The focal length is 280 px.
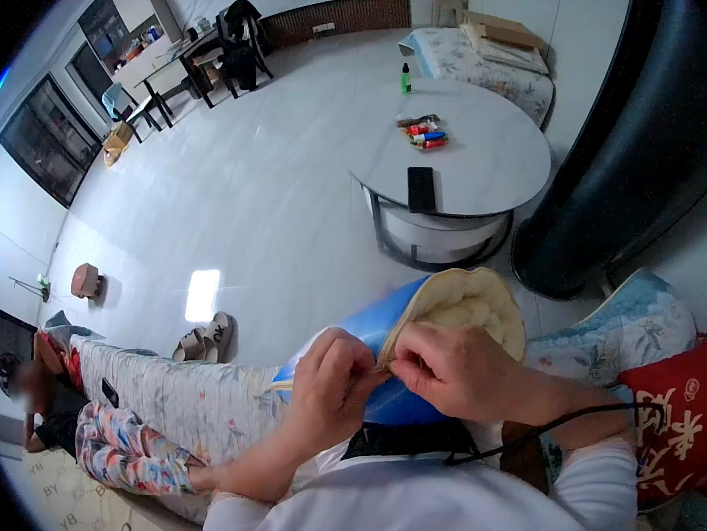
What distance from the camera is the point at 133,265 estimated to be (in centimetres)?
191.9

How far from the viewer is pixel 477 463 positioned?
234 mm

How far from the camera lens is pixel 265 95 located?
2.072 metres

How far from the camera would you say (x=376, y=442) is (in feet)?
1.212

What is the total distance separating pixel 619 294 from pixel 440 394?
0.852 meters

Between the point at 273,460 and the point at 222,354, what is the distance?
1016 mm

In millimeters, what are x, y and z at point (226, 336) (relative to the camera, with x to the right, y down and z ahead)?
(-577, 312, 1118)

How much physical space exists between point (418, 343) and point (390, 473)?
0.196m

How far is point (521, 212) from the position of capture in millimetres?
1020

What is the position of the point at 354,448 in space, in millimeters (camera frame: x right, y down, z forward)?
(-5, 321, 406)

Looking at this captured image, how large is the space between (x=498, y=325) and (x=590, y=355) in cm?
39.0

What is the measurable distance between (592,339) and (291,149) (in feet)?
5.987

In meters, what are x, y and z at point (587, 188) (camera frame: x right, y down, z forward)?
(0.865, -0.305, 0.721)

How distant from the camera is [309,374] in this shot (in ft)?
0.696

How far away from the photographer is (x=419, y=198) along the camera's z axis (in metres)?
0.725

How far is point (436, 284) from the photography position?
0.299m

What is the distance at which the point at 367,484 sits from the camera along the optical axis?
9.34 inches
